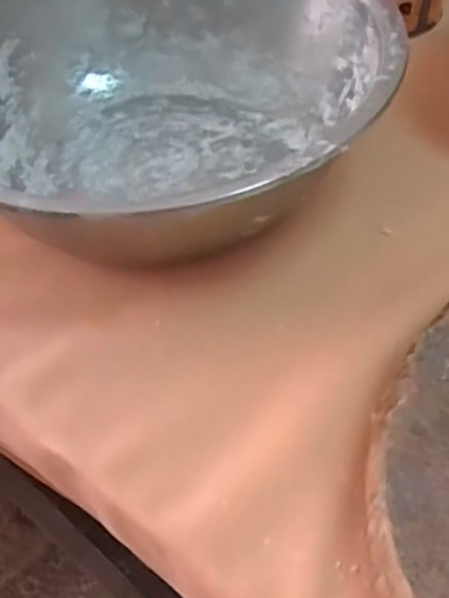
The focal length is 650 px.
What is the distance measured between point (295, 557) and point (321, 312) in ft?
0.533

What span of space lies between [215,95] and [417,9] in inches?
8.11

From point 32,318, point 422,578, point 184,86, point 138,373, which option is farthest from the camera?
point 184,86

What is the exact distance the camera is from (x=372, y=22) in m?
0.478

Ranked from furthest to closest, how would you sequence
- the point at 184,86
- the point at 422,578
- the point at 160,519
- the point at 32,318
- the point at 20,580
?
the point at 20,580 → the point at 184,86 → the point at 32,318 → the point at 160,519 → the point at 422,578

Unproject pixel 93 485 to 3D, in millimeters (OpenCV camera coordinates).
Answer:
(-77, 109, 367)

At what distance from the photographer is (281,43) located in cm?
59.1

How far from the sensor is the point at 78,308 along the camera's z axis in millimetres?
448

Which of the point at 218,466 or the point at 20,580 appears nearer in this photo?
the point at 218,466

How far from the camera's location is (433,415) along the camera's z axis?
32.9 centimetres

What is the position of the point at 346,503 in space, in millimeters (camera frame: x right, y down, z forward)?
(65, 109, 340)

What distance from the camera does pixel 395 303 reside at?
426 millimetres

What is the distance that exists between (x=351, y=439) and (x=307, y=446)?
26mm

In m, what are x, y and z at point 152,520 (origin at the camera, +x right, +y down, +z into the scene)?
(-0.040, 0.123, 0.350)

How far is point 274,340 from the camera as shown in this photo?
40.9 centimetres

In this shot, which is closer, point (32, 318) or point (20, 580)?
point (32, 318)

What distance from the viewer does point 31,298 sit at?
0.459 metres

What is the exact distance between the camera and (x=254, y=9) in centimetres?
58.5

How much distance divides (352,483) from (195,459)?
0.287 ft

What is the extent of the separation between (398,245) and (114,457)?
0.244 m

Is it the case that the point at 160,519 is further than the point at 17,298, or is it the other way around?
the point at 17,298

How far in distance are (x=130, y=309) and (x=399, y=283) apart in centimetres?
18.1

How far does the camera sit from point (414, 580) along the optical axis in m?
0.278
